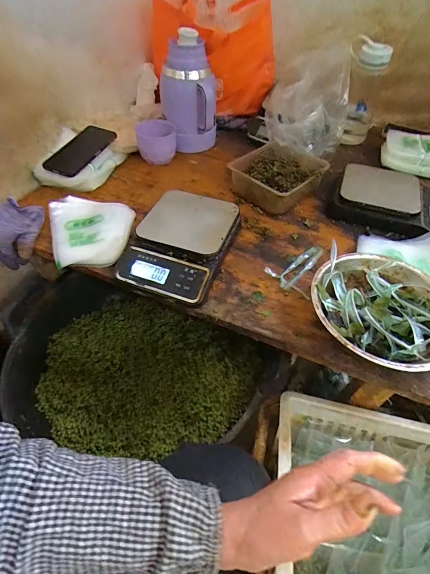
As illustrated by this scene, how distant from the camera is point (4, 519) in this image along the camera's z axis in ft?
0.717

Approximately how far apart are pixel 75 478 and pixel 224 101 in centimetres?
93.1

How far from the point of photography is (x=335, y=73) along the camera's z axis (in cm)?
69.0

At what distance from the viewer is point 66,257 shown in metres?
0.521

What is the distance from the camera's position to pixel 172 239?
0.547 metres

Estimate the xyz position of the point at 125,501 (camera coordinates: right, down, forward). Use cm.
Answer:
(-6.8, 16.2, 24.1)

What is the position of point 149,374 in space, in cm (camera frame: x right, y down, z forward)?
(-12.9, 17.4, 63.1)

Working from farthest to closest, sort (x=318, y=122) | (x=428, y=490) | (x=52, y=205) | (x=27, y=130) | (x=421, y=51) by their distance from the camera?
(x=421, y=51)
(x=318, y=122)
(x=27, y=130)
(x=52, y=205)
(x=428, y=490)

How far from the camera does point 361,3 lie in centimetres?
83.2

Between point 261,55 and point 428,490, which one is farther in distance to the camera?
point 261,55

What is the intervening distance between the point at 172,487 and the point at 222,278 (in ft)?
1.088

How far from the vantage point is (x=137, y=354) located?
66.5 cm

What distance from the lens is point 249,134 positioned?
864 mm

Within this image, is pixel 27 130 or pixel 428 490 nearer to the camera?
pixel 428 490

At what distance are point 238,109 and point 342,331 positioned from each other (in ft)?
2.553

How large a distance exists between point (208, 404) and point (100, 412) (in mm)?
210

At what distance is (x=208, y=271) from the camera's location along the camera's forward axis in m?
0.493

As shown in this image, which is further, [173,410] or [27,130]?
[27,130]

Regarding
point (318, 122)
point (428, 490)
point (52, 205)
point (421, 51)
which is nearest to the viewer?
point (428, 490)

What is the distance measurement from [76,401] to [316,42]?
1063 mm

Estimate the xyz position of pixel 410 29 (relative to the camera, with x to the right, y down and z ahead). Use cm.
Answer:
(48.9, -64.2, 79.4)

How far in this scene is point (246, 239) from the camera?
1.951 ft

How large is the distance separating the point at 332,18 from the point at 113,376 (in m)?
1.043
